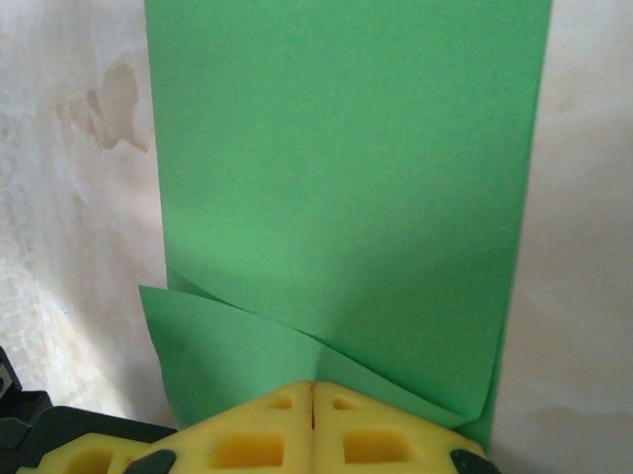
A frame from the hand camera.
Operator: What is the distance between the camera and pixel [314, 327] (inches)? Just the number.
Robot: 3.6
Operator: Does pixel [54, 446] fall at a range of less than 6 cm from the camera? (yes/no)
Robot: No.
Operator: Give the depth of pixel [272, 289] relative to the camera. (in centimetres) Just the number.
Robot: 9.9
